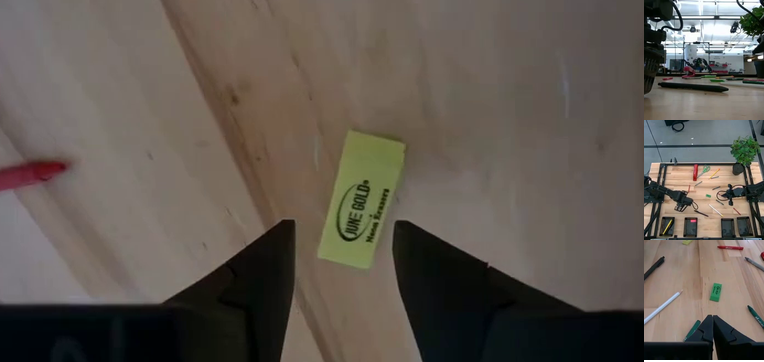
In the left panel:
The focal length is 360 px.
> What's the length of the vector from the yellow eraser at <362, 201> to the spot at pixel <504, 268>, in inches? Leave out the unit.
2.6
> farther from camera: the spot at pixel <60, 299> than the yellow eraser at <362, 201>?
yes
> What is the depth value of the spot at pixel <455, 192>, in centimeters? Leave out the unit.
13.1
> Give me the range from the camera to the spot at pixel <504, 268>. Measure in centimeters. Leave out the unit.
14.3
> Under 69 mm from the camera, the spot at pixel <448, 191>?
no
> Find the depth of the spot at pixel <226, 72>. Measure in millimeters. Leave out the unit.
119
